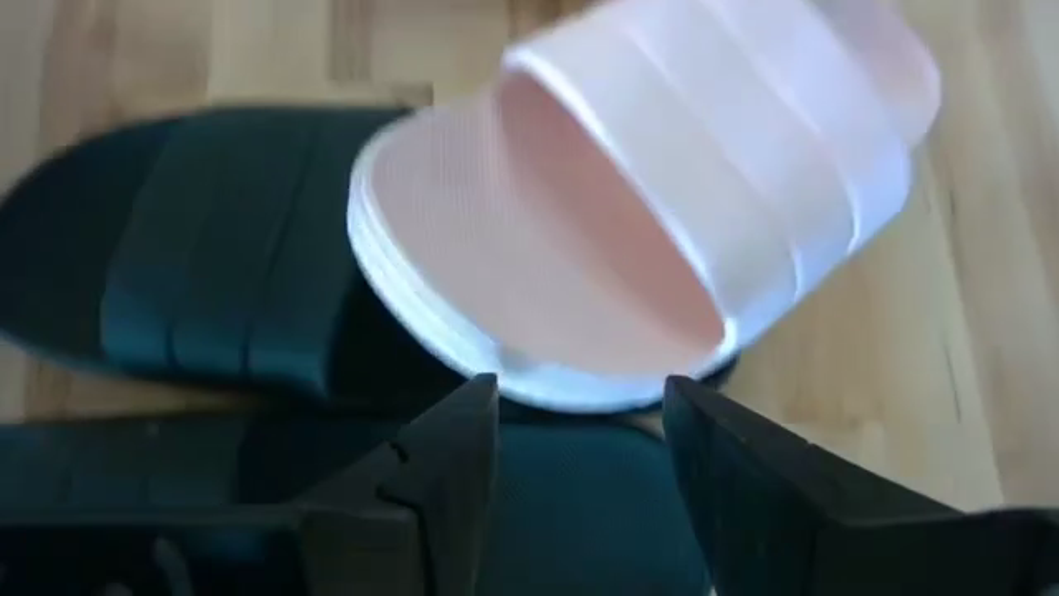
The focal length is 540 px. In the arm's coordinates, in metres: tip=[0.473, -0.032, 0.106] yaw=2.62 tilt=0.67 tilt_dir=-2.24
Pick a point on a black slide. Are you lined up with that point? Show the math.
Black slide: at (182, 249)
Where the gripper would land if lowered straight down: (569, 407)
Error right in the image ≈ -0.100 m
Error up in the image ≈ 0.042 m
Image right, in the arm's axes = (cos(yaw), sin(yaw)) = (cos(2.62), sin(2.62)) = (-0.867, 0.498)
Image up, in the arm's axes = (-sin(yaw), cos(yaw)) = (-0.498, -0.867)
Move = error right · image right + error up · image up = -0.100 · (-0.867, 0.498) + 0.042 · (-0.498, -0.867) = (0.066, -0.086) m
Target = tip + move = (0.473, -0.032) + (0.066, -0.086) = (0.539, -0.118) m
Length of the move = √(0.066² + (-0.086)²) = 0.108 m
Lined up (within 0.02 m)? 0.108 ≥ 0.02, so no
